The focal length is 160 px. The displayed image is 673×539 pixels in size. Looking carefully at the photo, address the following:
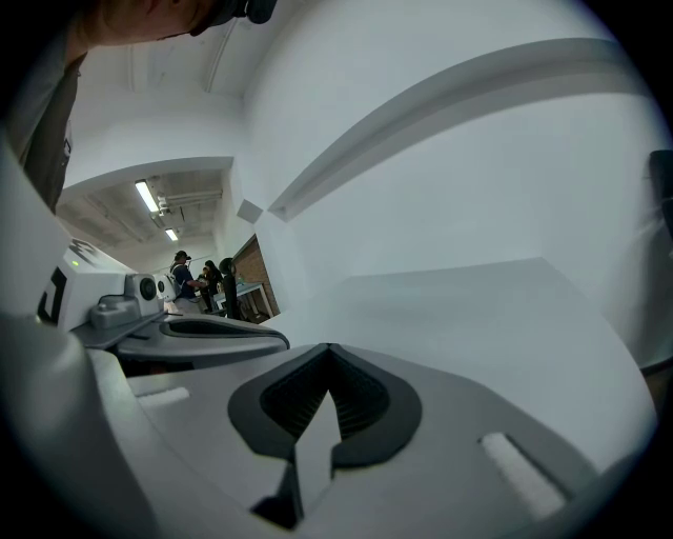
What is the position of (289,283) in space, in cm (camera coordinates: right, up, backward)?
(-40.1, -13.3, -134.9)

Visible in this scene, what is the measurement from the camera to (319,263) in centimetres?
121.3

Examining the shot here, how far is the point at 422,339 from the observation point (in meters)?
0.29

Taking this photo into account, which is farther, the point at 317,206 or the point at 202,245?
the point at 202,245

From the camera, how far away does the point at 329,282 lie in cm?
120.4

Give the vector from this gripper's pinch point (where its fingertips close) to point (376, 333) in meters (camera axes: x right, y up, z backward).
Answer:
(0.108, -0.106, -0.263)

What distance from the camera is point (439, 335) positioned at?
0.28 metres

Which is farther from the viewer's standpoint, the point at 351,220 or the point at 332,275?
the point at 332,275

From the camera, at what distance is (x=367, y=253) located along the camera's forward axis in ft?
2.89

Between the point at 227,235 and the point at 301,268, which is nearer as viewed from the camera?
the point at 301,268

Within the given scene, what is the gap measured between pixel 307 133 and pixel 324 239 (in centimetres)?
66.6

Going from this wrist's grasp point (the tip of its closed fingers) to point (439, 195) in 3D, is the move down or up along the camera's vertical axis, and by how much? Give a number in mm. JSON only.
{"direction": "up", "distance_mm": 348}

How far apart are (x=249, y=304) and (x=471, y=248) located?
13.617 ft

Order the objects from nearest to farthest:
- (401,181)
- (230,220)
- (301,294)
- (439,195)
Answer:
(439,195), (401,181), (301,294), (230,220)

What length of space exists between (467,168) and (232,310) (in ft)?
6.19

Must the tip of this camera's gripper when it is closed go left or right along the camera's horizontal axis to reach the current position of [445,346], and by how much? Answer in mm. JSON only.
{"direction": "right", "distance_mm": 214}

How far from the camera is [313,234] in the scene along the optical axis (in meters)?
1.15

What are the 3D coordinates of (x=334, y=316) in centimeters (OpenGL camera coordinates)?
(-0.3, -16.4, -53.1)

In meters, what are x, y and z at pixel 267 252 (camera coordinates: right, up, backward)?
(-0.637, 0.153, -1.414)

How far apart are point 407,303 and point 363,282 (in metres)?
0.36

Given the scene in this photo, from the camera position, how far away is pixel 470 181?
0.44 metres

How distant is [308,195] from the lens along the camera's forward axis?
1055mm

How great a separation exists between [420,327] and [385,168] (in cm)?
68.1

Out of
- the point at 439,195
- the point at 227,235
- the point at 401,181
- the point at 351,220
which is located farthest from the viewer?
the point at 227,235

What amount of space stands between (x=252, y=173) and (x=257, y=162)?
0.371 ft

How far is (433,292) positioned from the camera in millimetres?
466

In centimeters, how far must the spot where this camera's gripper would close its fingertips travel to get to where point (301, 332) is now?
41.3
